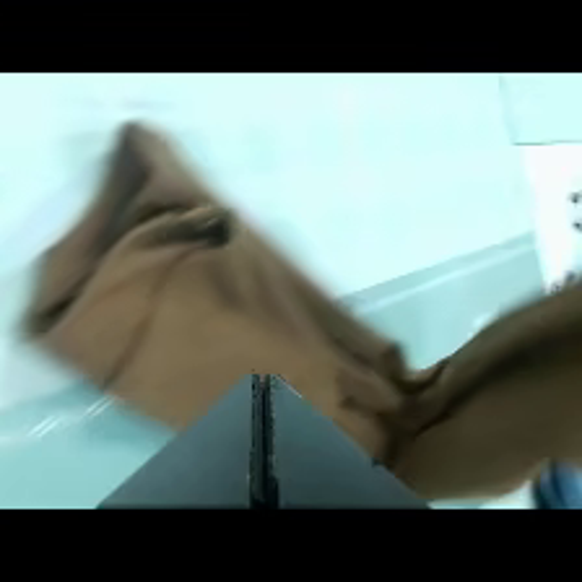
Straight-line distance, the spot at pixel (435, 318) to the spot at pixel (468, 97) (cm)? 26.7 centimetres
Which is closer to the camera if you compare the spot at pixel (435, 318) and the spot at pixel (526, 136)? the spot at pixel (435, 318)
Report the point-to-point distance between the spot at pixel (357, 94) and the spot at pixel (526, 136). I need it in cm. 33.5 centimetres
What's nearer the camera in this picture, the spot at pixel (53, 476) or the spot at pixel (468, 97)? the spot at pixel (53, 476)
